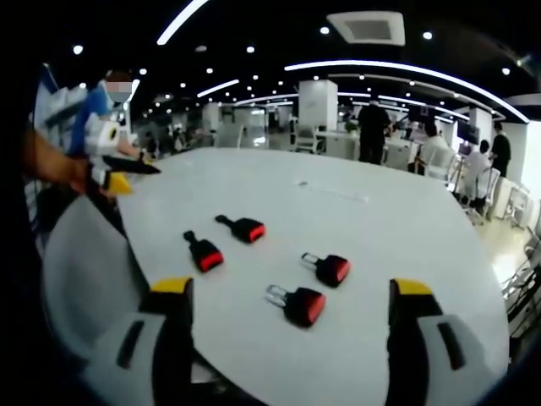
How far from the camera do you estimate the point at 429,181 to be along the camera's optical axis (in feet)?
2.507

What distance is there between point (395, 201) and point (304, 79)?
18.880ft

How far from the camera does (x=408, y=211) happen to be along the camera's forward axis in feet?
1.541

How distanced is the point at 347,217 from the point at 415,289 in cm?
39.7

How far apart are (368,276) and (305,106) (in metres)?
5.425

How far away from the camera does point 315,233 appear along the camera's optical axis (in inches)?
15.77

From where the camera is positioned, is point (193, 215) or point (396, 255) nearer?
point (396, 255)

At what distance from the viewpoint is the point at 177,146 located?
4.961 m

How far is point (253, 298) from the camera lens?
24.9 cm

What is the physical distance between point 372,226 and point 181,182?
82.5cm

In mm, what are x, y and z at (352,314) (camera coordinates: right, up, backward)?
(108, -163, -211)

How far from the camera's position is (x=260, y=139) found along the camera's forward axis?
5.519 metres

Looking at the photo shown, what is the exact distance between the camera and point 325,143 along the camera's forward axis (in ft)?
10.957

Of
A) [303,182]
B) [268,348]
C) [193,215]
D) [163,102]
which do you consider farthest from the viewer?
[163,102]

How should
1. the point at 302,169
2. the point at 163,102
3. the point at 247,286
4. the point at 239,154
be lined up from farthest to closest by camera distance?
the point at 163,102, the point at 239,154, the point at 302,169, the point at 247,286

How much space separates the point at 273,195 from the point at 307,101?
5109 mm

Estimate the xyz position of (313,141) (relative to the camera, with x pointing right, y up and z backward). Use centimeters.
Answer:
(64.2, 120.8, -325.3)

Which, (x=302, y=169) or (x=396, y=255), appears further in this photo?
(x=302, y=169)

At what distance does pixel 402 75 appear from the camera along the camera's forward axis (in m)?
3.125

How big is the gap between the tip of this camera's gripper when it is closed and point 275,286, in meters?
0.163

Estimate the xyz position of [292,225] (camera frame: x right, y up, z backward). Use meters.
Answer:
(0.030, -0.052, -0.435)

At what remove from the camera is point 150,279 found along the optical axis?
25.8 centimetres

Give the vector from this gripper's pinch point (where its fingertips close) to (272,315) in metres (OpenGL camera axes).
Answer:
(-0.015, -0.099, -0.095)

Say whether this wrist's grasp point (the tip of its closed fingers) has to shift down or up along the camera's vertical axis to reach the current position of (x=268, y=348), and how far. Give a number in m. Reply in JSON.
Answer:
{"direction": "down", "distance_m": 0.123}

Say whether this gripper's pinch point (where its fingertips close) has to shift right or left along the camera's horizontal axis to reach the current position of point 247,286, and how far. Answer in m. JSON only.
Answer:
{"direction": "left", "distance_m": 0.058}

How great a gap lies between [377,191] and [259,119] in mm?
5913

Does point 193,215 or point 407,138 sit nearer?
point 193,215
